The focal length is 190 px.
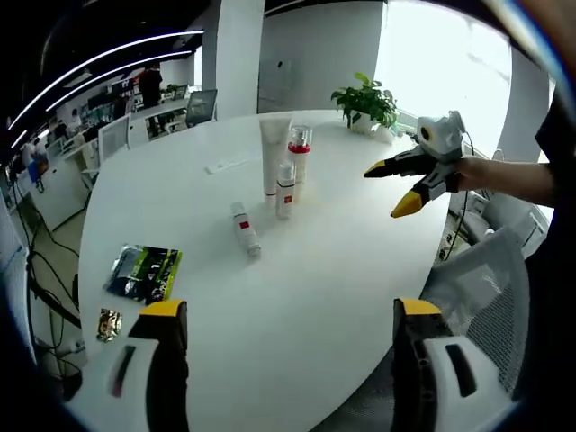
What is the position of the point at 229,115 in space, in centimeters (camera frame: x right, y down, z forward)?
(-95.2, -155.5, 254.2)

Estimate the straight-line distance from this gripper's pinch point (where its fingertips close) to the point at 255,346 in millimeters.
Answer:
150

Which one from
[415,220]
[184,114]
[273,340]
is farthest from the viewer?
[184,114]

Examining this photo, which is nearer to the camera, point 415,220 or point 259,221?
point 259,221

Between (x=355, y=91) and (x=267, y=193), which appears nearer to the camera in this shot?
(x=267, y=193)

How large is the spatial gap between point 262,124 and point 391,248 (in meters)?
0.34

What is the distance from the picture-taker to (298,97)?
9.191ft

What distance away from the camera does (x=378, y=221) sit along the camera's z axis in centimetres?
40.5

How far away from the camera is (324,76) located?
2287mm

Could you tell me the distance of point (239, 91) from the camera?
93.16 inches

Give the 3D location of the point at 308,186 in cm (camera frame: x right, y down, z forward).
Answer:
(4.3, -7.6, 48.5)

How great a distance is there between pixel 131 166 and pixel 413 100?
2732 mm

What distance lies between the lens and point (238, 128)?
846 mm

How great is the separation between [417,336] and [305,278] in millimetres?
236

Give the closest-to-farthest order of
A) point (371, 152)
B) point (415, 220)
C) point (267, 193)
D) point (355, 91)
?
point (267, 193), point (415, 220), point (371, 152), point (355, 91)

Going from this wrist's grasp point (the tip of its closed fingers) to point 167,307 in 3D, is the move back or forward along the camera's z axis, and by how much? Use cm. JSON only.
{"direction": "back", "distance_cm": 4.2}

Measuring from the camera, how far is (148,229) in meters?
0.33

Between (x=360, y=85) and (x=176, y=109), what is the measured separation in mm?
2401

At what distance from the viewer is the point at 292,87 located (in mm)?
2752

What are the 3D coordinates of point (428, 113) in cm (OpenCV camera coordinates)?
(167.5, -124.6, 160.8)

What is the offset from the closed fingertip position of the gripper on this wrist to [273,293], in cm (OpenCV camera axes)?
(-2.5, 6.5, 14.1)

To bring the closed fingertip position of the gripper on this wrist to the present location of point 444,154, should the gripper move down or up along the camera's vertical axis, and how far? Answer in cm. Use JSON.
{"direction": "up", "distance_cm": 14.2}

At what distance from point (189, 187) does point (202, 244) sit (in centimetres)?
21.0

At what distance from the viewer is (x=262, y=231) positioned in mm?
357

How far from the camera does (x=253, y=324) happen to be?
0.23 metres

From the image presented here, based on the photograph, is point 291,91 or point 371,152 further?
point 291,91

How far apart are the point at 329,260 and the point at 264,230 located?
134mm
